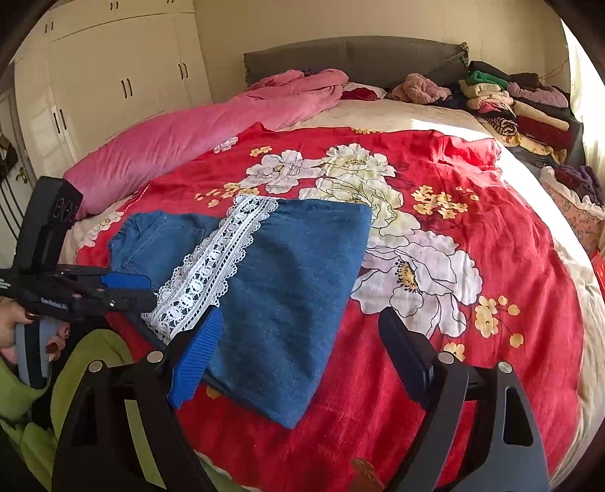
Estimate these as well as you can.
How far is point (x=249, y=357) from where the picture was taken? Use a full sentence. The depth at point (x=249, y=357) is 0.162 meters.
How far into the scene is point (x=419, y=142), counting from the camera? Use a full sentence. In this image, the depth of point (x=419, y=142) is roughly 0.423 meters.
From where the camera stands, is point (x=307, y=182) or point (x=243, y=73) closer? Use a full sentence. Looking at point (x=307, y=182) and point (x=243, y=73), what sits nearer the lens is point (x=307, y=182).
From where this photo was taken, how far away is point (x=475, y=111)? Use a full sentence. The camera is separated from point (x=475, y=111) by 1.030 meters.
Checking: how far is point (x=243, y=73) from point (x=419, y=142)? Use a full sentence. The estimated distance from point (x=419, y=142) to point (x=243, y=73) is 2.563 meters.
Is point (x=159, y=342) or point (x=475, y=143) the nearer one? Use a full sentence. Comparing how far point (x=159, y=342) and point (x=475, y=143) are from the camera, the nearer is point (x=159, y=342).
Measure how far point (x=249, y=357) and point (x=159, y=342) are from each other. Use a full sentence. Point (x=249, y=357) and point (x=159, y=342) are 0.096 meters apart.
